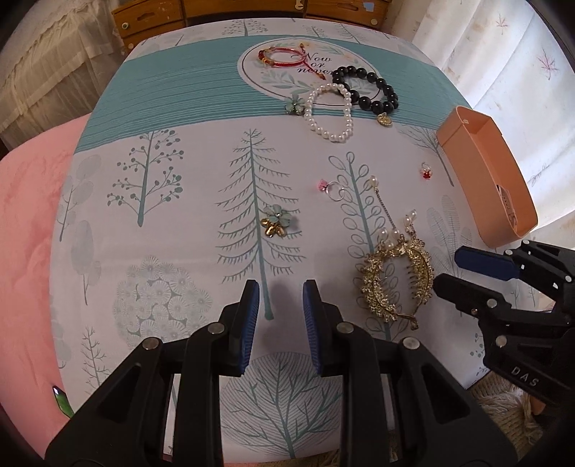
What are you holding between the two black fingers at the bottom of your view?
Nothing

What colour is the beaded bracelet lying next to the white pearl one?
Black

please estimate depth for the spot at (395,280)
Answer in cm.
around 15.6 centimetres

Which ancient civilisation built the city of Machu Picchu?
The Inca

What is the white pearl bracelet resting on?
The white pearl bracelet is on the table with the plant-patterned covering.

